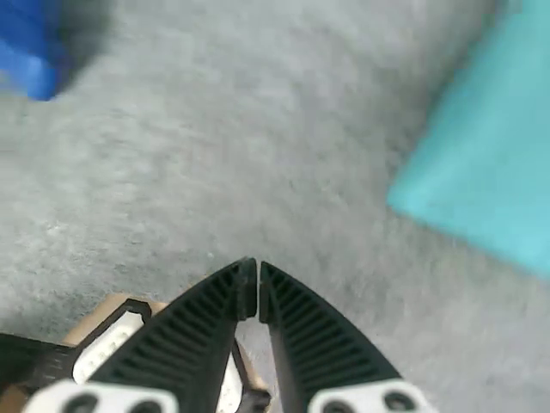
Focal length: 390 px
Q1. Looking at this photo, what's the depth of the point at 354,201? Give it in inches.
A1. 8.8

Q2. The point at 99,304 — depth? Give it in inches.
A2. 9.8

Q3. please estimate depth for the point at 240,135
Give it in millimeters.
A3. 209

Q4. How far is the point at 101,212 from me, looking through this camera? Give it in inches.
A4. 8.9

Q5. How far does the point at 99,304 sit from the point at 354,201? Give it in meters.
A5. 0.174

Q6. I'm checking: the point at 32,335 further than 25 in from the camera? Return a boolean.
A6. False

